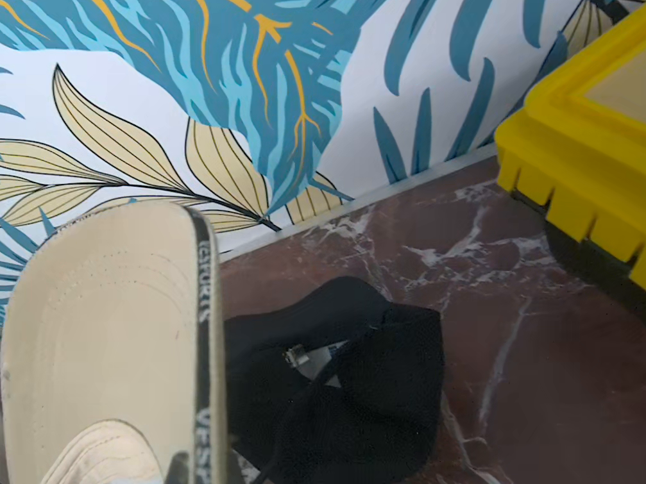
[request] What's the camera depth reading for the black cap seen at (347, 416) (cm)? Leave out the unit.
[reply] 40.8
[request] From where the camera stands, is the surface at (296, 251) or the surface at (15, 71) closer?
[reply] surface at (15, 71)
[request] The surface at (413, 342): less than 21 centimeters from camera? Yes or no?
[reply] no
